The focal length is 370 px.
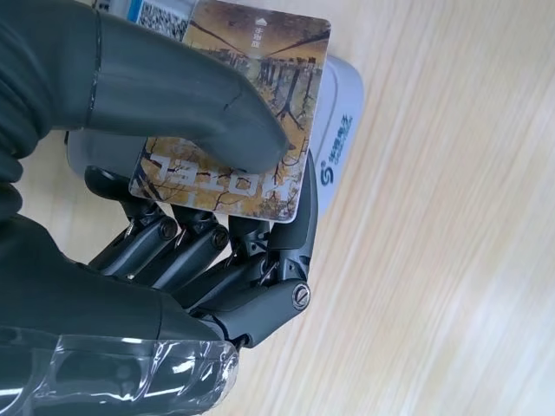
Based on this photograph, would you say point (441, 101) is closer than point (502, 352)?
Yes

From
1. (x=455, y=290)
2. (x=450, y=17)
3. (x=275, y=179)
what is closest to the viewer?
(x=275, y=179)

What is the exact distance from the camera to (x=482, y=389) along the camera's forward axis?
0.323 metres

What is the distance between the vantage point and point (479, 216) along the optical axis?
0.265 metres

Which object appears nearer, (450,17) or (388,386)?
(450,17)

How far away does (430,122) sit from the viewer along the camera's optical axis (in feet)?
0.753

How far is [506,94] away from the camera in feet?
0.801

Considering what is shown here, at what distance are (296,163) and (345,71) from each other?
8.7 centimetres

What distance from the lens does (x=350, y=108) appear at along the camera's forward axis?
0.191m

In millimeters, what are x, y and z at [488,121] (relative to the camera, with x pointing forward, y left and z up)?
(245, -139, 57)

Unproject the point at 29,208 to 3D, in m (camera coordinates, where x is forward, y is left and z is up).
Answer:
(0.179, 0.120, 0.000)

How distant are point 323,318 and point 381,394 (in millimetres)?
93

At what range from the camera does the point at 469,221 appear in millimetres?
263

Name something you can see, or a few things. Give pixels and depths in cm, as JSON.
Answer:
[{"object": "ID card", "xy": [285, 87], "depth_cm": 12.8}]

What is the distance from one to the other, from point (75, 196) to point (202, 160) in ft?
0.327

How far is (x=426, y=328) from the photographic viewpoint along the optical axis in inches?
10.91

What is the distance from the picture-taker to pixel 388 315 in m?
0.261

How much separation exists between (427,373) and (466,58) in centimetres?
23.2
